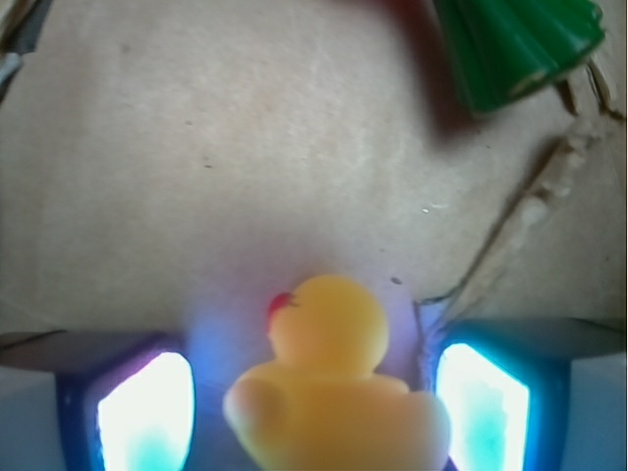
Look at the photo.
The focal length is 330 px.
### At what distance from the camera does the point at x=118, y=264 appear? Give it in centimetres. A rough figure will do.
6cm

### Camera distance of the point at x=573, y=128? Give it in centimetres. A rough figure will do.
6cm

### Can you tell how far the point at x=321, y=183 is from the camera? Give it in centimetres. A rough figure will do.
6cm

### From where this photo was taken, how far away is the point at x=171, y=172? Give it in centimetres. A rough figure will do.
6cm

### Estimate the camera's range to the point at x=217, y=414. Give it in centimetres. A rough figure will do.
7cm

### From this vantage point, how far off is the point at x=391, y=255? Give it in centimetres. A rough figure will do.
6cm

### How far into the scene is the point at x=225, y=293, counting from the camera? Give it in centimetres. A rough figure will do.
6cm

